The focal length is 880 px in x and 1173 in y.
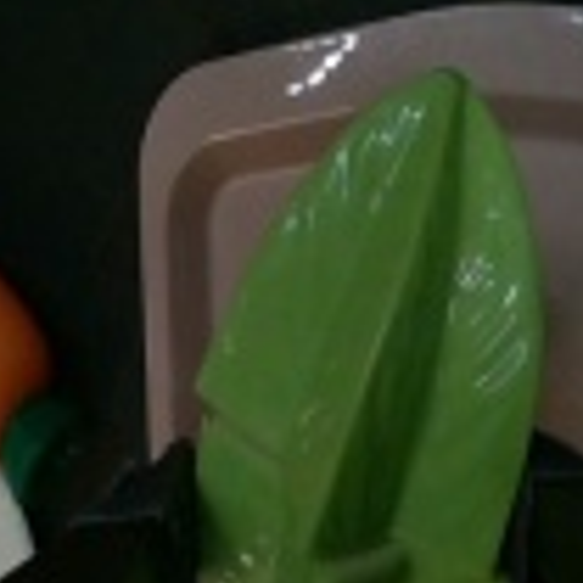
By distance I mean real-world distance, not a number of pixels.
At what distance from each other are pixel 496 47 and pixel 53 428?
0.11 metres

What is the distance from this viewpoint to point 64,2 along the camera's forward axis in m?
0.20

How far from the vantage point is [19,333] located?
199mm

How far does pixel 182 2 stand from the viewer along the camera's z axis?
7.59 inches

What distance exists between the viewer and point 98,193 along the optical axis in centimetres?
20.5

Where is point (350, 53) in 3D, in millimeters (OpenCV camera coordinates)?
(12, -35, 175)

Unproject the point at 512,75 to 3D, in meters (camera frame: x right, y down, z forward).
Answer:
(0.041, -0.030, 0.164)

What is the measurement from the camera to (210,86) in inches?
7.33

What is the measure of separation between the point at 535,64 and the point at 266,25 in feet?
0.18

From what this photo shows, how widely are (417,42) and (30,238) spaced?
0.10 metres

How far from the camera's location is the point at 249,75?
0.600ft

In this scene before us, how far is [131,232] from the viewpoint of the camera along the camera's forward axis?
20.3cm

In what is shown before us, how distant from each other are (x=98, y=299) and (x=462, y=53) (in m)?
0.09

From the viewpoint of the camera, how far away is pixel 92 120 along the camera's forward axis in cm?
20.3

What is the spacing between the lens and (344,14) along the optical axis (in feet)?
0.59

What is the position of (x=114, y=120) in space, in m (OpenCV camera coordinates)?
(-0.040, -0.029, 0.201)
